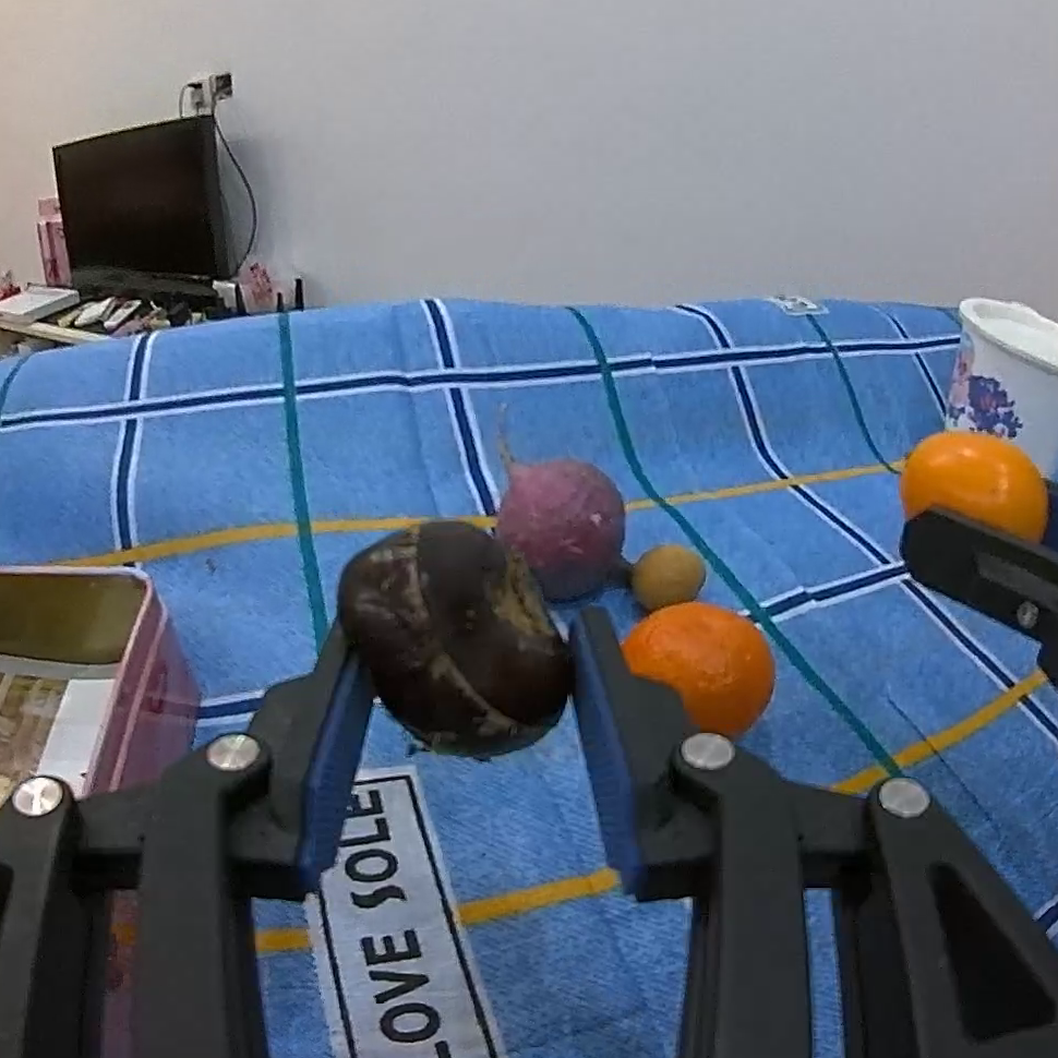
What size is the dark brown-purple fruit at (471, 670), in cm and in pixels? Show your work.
Actual span ≈ 3.9 cm
Opposite edges: (396, 532), (515, 749)
Apparent span = √((515 − 396)² + (749 − 532)²) = 247 px
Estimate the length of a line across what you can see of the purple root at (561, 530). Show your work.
Actual span ≈ 5.1 cm
Opposite edges: (561, 459), (561, 603)
Apparent span = 603 − 459 = 144 px
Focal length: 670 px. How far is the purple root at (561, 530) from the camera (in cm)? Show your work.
Depth = focal length × actual span ÷ apparent span = 670 × 5.1 ÷ 144 = 23.7 cm
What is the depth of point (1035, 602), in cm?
9.2
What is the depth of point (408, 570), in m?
0.098
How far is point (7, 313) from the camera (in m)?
1.744
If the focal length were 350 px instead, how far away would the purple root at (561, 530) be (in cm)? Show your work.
Depth = focal length × actual span ÷ apparent span = 350 × 5.1 ÷ 144 = 12.4 cm
